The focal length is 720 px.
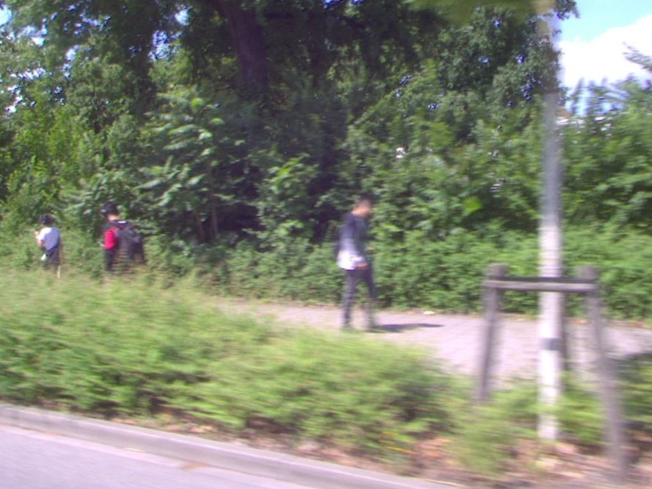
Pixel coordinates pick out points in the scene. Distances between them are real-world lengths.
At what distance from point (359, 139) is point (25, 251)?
8.07 m

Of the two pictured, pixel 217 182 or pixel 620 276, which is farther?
pixel 217 182

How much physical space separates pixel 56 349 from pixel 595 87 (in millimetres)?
9206

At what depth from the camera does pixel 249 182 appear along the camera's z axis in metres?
13.6

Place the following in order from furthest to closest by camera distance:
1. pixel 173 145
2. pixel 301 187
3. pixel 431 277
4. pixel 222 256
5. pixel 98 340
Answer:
pixel 173 145, pixel 222 256, pixel 301 187, pixel 431 277, pixel 98 340

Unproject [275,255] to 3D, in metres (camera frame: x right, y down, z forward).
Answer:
(-0.88, 0.18, 12.43)

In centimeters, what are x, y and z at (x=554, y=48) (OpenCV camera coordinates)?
(140, -115, 446)

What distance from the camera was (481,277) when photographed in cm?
1051

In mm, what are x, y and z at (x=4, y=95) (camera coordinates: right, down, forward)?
(-12826, -5719, 28301)

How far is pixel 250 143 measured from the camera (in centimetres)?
1538

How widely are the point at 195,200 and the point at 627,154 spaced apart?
7.33 metres

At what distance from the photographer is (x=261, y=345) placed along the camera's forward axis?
624 centimetres

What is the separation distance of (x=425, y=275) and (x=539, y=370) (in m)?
4.02

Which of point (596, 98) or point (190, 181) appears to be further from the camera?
point (190, 181)

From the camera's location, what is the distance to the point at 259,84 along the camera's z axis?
17.1 meters

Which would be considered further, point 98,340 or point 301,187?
point 301,187

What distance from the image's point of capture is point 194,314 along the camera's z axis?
20.9 ft

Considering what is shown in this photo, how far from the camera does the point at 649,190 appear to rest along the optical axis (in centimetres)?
1133

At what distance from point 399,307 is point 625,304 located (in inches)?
125

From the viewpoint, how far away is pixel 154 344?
5.57 m

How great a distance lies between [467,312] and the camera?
10.6 meters

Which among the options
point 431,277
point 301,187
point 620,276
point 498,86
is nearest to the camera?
point 620,276

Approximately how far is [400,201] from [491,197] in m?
1.58
